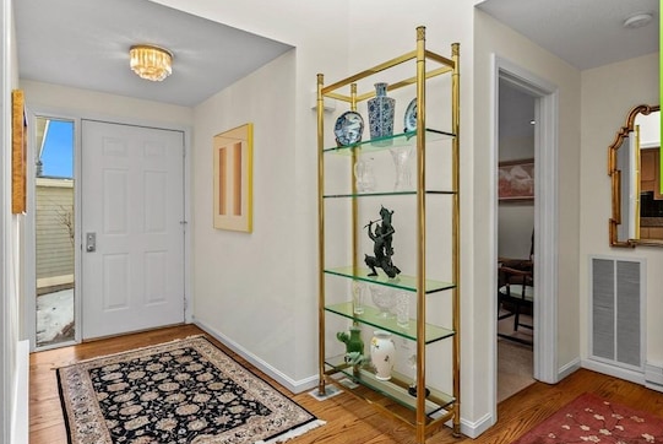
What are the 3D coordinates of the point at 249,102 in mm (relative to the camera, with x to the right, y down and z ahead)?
(-675, -983, 3333)

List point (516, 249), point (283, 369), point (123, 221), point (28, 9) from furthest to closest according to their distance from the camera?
1. point (516, 249)
2. point (123, 221)
3. point (283, 369)
4. point (28, 9)

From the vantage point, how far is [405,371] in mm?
2676

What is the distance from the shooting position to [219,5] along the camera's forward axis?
2394 millimetres

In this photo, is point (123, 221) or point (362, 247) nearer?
point (362, 247)

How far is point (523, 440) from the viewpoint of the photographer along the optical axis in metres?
2.20

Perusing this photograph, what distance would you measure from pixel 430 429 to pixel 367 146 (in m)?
1.66

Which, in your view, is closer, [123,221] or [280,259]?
[280,259]

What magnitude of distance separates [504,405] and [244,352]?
6.58 ft

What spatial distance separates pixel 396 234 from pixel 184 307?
2.78 metres

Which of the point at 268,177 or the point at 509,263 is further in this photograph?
the point at 509,263

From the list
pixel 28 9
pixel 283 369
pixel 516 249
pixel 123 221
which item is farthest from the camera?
pixel 516 249

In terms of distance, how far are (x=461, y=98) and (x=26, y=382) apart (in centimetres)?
290

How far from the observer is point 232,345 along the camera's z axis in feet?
11.8

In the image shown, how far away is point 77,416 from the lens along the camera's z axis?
7.98ft

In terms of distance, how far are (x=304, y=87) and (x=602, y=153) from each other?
2.34 meters

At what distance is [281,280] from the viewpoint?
294cm

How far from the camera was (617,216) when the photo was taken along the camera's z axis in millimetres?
3023

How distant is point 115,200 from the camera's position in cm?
399

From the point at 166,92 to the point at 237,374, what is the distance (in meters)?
2.66

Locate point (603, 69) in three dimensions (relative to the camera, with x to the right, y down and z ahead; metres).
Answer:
(2.09, -1.17, 3.10)

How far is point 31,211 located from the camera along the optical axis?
358 centimetres

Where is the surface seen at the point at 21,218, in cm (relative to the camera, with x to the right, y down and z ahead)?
(-240, -2, 316)
